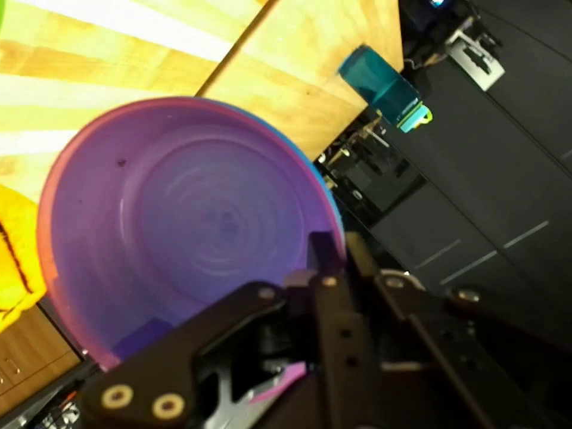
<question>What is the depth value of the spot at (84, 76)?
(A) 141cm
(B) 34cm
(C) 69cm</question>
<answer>(B)</answer>
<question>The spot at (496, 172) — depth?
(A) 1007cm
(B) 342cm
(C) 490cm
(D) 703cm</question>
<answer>(C)</answer>
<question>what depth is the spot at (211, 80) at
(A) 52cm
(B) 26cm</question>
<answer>(A)</answer>
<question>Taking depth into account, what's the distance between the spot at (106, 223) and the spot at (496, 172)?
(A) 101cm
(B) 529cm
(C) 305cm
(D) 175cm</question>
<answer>(B)</answer>
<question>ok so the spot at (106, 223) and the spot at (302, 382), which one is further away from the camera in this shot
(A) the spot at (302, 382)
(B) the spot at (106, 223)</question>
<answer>(B)</answer>
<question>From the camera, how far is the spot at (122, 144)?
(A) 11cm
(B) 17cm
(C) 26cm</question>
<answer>(B)</answer>
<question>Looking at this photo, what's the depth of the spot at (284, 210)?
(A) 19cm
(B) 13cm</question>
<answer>(A)</answer>
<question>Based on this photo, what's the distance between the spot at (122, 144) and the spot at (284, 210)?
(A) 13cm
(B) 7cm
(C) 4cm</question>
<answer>(B)</answer>
